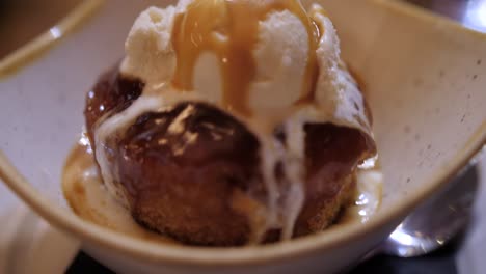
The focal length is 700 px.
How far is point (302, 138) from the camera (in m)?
0.216
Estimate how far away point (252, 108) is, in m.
0.212
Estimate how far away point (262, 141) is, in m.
0.210
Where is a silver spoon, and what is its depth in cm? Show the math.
Location: (434, 220)
Endpoints: (366, 257), (478, 183)
Size in pixels = √((478 - 366)² + (257 - 183)²) = 134 px
Real size ≈ 4.8 cm
Depth = focal length · real size / size in pixels = 700 · 4.8 / 134 = 25.1 cm
